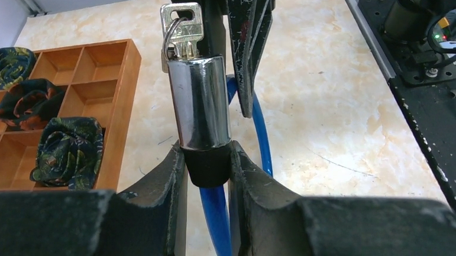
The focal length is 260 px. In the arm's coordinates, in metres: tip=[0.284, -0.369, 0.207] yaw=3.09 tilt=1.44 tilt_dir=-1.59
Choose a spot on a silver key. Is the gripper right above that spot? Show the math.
Silver key: pixel (188, 33)
Where the gripper would land: (209, 147)
Offset right in the image ≈ 0.005 m, ignoring height (the point only appears left of the landing spot because of the viewpoint)
Offset up in the image ≈ 0.027 m
Image right, in the arm's axes = (cos(yaw), sin(yaw)) = (cos(3.09), sin(3.09)) = (-0.999, 0.052)
Image up, in the arm's axes = (-sin(yaw), cos(yaw)) = (-0.052, -0.999)
Move = offset right * image right + offset up * image up = 0.005 * (-0.999, 0.052) + 0.027 * (-0.052, -0.999) = (-0.006, -0.027) m
Target = tip + move = (0.284, -0.369) + (-0.006, -0.027) = (0.278, -0.396) m
Distance to move = sqrt((-0.006)^2 + (-0.027)^2) = 0.028 m
Lined up (within 0.02 m)? 0.028 >= 0.02, so no
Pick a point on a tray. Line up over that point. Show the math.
Tray: pixel (93, 69)
Where the gripper would land: (209, 147)
Offset right in the image ≈ -0.260 m
Offset up in the image ≈ 0.258 m
Image right, in the arm's axes = (cos(yaw), sin(yaw)) = (cos(3.09), sin(3.09)) = (-0.999, 0.052)
Image up, in the arm's axes = (-sin(yaw), cos(yaw)) = (-0.052, -0.999)
Move = offset right * image right + offset up * image up = -0.260 * (-0.999, 0.052) + 0.258 * (-0.052, -0.999) = (0.246, -0.271) m
Target = tip + move = (0.284, -0.369) + (0.246, -0.271) = (0.530, -0.640) m
Distance to move = sqrt(0.246^2 + (-0.271)^2) = 0.366 m
Lined up before the move (within 0.02 m)? 0.366 >= 0.02, so no
